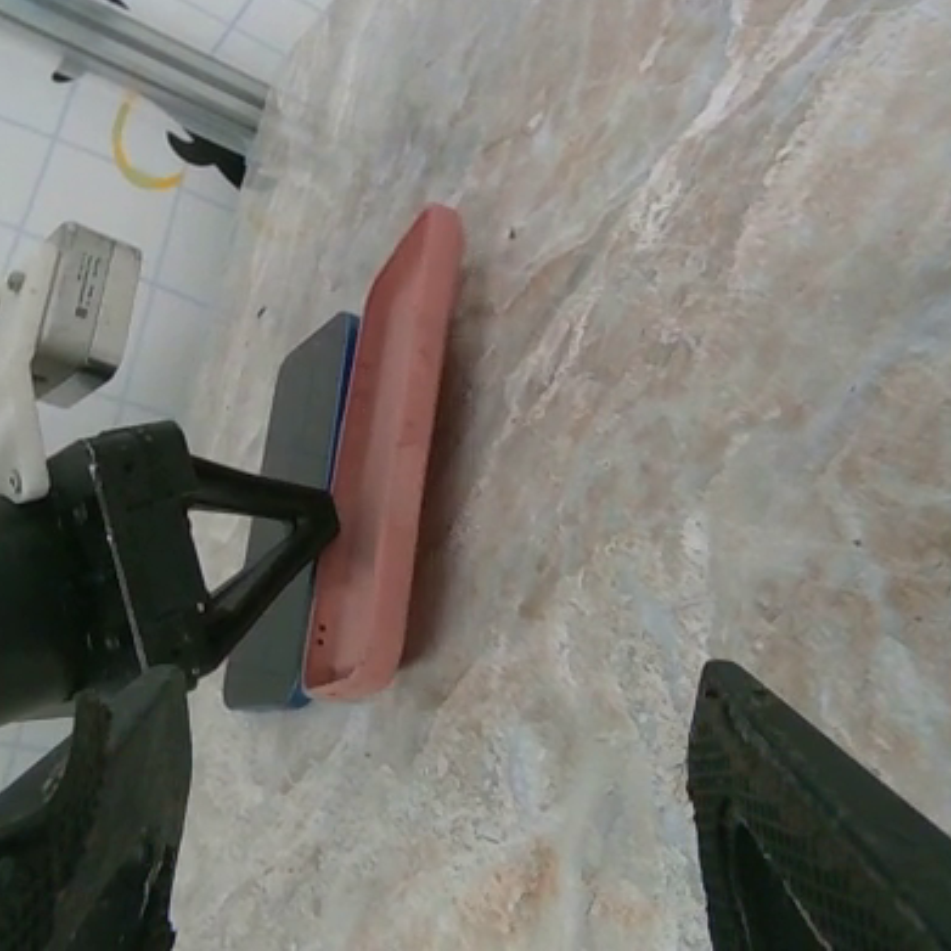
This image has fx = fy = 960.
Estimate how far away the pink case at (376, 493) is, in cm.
28.4
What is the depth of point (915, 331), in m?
0.16
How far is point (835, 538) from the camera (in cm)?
16.4
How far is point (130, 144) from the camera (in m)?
0.68
